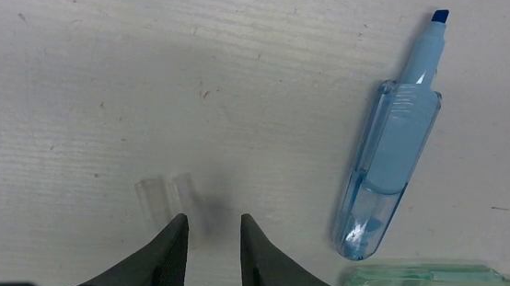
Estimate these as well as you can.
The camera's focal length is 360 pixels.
camera depth of the blue pen at x=404, y=110:
15 cm
approx. length of the blue pen at x=404, y=110:
11 cm
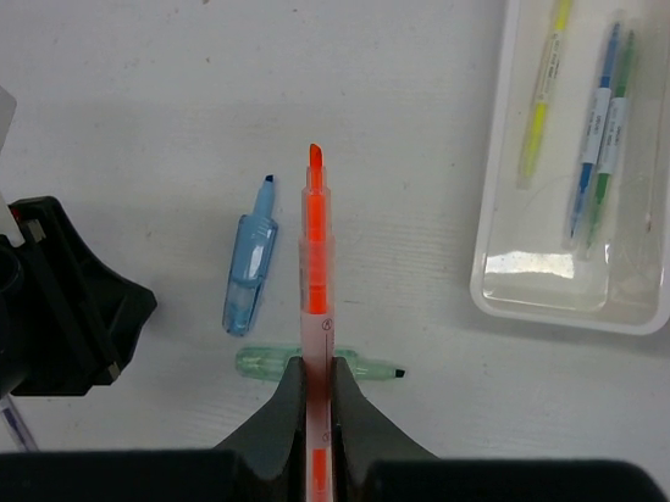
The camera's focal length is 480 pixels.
camera depth of the green pen at x=615, y=118:
29 cm
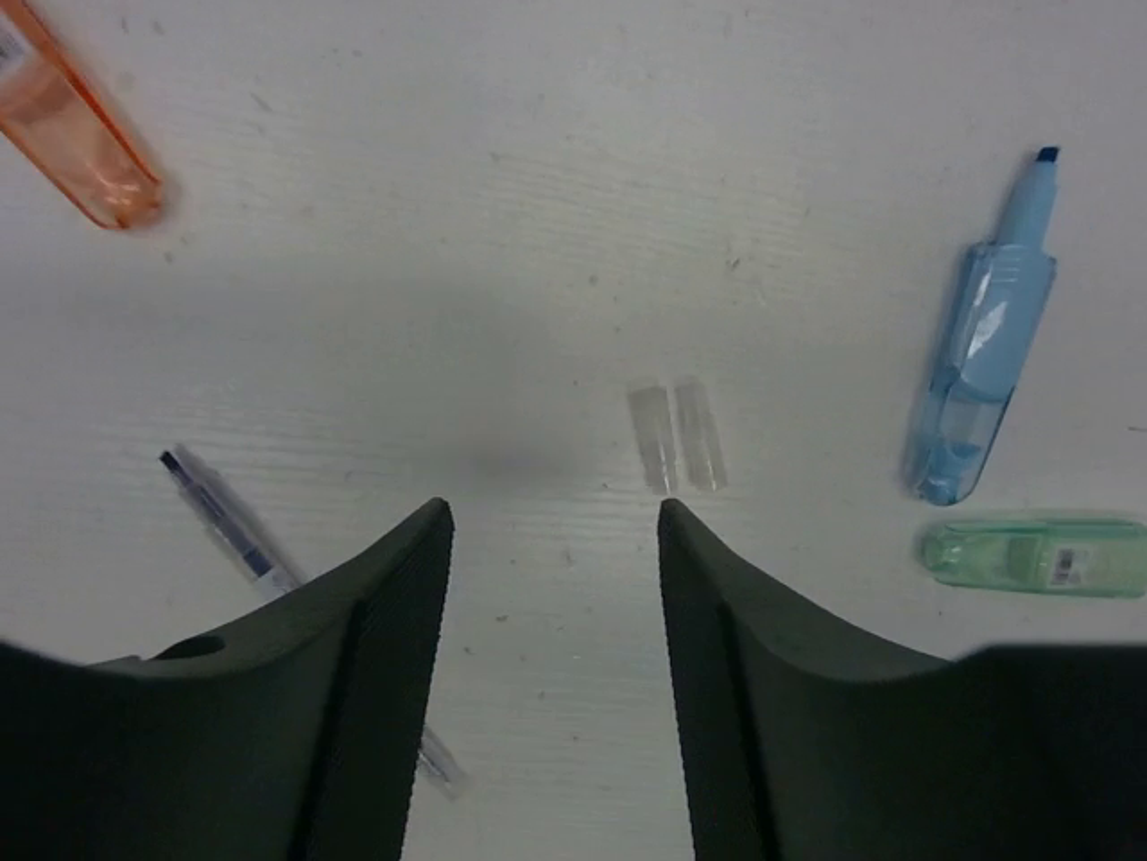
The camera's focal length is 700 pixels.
camera depth of the blue pen at x=1009, y=273:
21 cm
